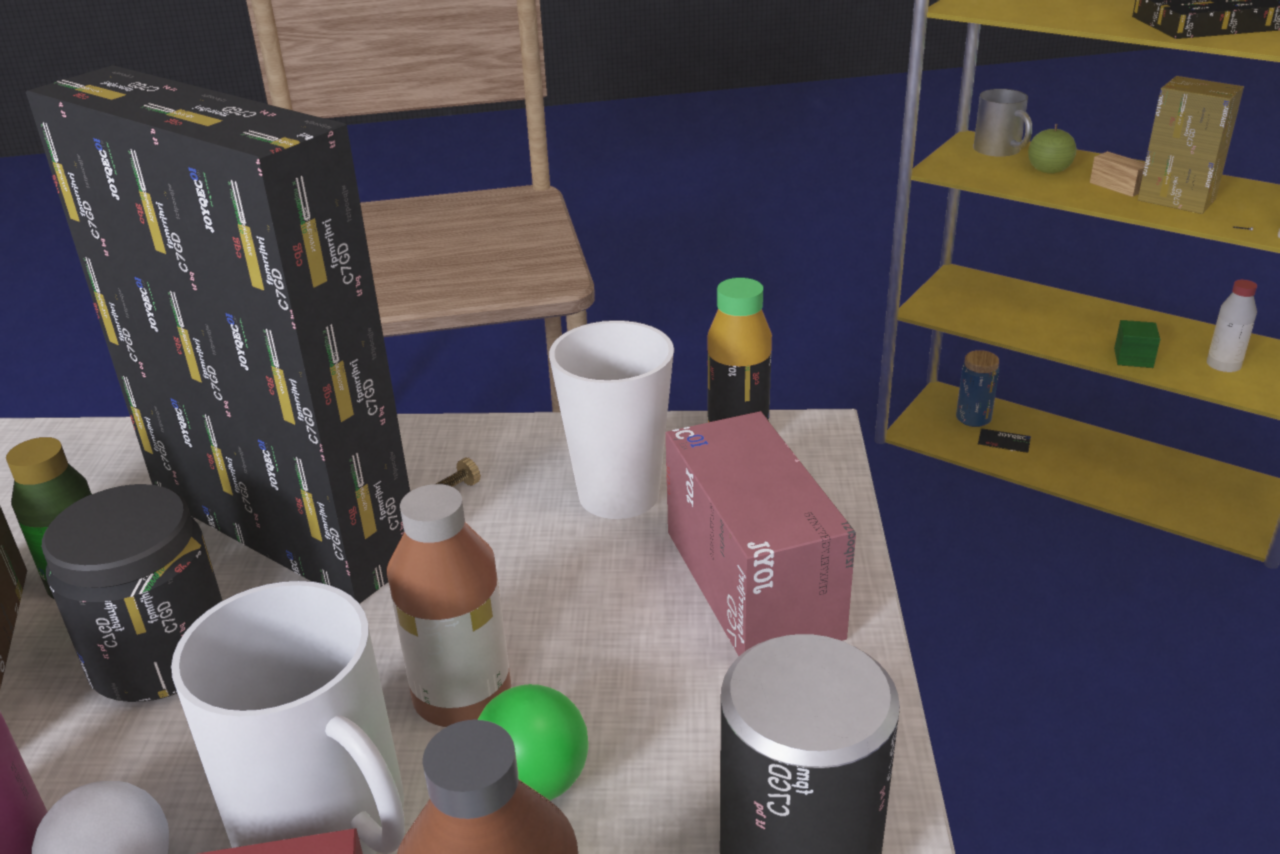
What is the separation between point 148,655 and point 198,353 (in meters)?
0.171

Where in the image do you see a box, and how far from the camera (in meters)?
[758, 532], 0.631 meters

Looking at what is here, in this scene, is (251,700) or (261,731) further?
(251,700)

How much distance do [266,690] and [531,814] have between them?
23.6 cm

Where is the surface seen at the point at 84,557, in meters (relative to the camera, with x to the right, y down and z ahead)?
(-0.282, 0.066, 0.602)

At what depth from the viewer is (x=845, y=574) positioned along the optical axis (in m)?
0.644

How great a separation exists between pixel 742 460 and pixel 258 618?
0.280 meters

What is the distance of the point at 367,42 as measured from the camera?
1.765 meters

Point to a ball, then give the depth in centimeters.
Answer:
[542, 736], 55.5 centimeters

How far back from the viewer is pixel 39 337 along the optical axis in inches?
100.02

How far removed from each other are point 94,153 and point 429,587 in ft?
0.997

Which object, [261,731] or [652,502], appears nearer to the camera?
[261,731]

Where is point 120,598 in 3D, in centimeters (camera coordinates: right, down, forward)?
(-26.5, 8.7, 60.5)

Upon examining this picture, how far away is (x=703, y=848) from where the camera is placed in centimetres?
56.0

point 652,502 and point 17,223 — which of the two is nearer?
point 652,502

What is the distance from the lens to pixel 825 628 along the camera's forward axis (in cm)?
66.2

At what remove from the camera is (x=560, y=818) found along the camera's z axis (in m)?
0.419

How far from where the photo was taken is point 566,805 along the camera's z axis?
0.584 metres

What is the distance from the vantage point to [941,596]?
5.790 ft
